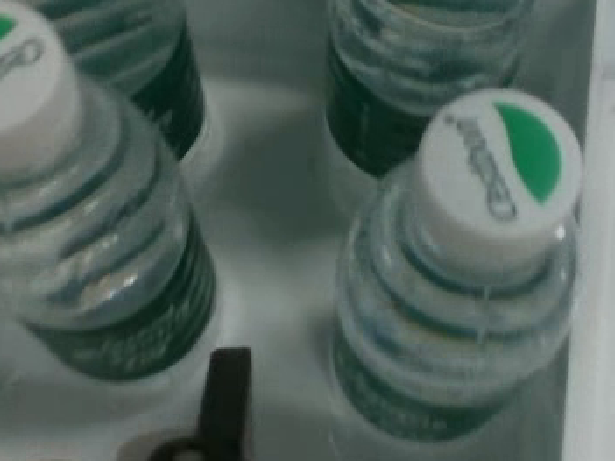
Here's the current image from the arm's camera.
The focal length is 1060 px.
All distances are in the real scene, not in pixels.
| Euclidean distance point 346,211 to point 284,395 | 7.3 centimeters |
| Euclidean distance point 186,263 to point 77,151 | 7.5 centimeters |
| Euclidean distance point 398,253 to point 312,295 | 15.5 centimeters |
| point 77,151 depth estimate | 23.1 centimeters |
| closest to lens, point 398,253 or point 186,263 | Point 398,253 |
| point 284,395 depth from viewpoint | 37.7 centimeters |
